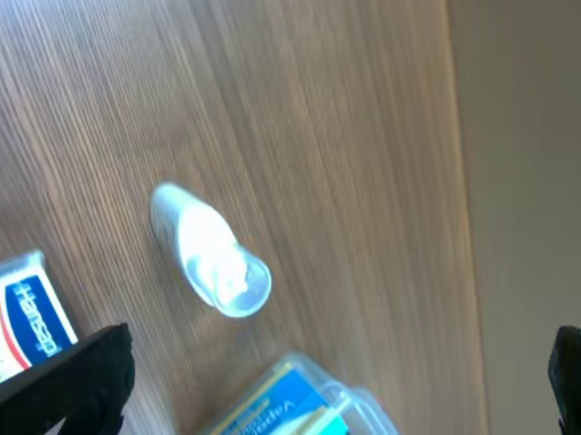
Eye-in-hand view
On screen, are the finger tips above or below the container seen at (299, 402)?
above
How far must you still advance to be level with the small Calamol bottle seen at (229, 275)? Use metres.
0.103
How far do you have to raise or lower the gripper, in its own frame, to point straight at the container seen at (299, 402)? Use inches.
8.7 down
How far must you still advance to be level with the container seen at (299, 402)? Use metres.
0.162
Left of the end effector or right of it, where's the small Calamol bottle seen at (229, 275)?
left
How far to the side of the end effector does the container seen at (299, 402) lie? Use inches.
1.3 to the left
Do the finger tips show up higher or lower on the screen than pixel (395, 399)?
higher
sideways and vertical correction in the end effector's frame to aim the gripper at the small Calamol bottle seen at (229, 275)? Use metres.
0.056 to the left, then 0.056 down
